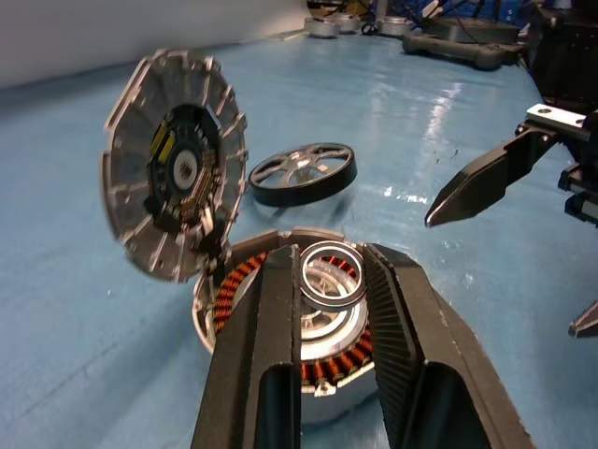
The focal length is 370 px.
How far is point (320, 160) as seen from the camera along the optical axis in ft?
0.91

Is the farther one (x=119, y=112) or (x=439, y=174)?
(x=439, y=174)

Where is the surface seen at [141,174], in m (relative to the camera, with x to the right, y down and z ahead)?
(-0.052, -0.018, 0.123)

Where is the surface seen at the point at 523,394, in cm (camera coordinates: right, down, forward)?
(9.9, 7.3, 16.0)

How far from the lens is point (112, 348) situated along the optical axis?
17.1 cm

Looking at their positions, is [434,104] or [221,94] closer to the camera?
[221,94]

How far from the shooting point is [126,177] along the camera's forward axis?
116 mm

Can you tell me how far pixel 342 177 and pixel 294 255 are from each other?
0.560ft

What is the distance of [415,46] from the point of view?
0.79 m

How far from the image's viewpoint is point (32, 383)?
0.506ft

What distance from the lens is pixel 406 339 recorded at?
0.218 ft

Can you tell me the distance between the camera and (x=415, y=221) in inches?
10.54

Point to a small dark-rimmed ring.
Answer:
(332, 274)

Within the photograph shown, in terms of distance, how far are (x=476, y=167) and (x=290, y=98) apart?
36.2cm

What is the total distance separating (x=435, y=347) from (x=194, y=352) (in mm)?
135

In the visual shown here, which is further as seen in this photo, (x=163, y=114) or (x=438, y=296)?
(x=163, y=114)

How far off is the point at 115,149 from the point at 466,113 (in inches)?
18.82

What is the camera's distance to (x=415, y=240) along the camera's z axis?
0.815 feet
